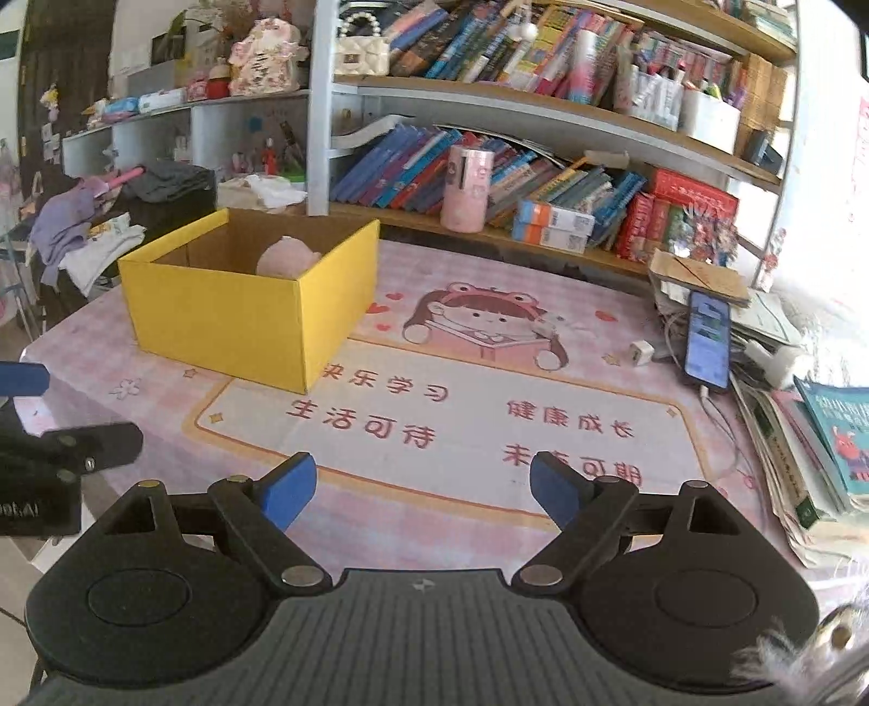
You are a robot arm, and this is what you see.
Am I right that the pink cylinder is wider than 20 cm? Answer yes or no. No.
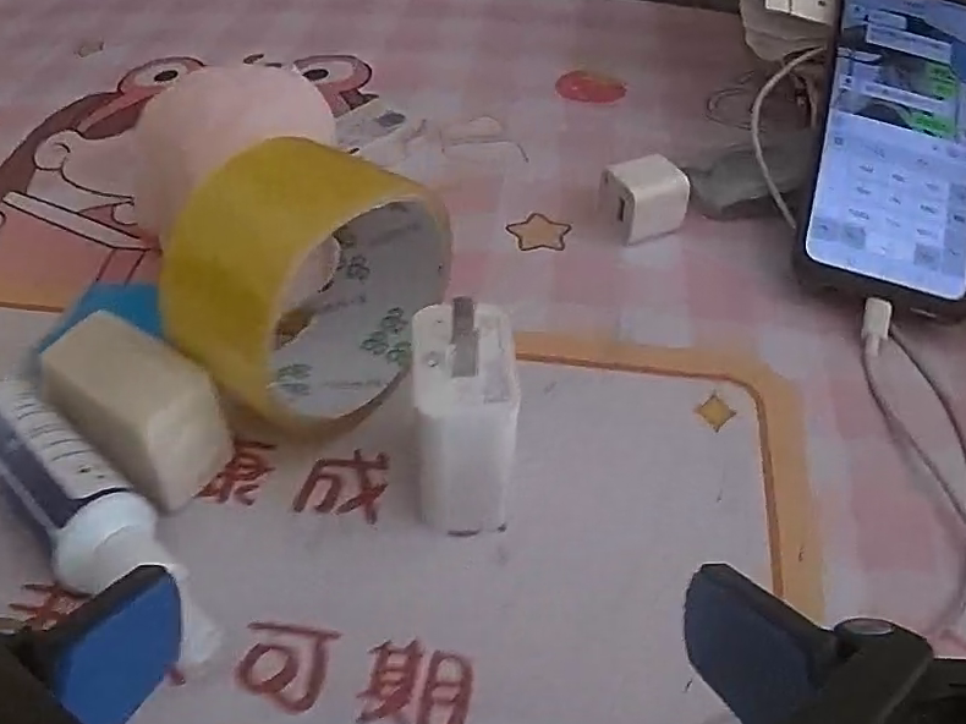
Am I right that the white charger plug is wider than 4 cm? Answer yes or no. No.
